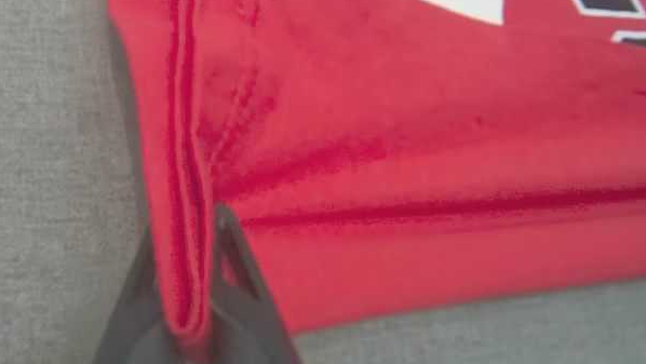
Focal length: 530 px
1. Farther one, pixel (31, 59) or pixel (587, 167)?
pixel (587, 167)
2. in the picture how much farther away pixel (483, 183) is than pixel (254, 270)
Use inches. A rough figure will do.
2 inches
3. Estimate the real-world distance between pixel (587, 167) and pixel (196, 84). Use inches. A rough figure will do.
4 inches
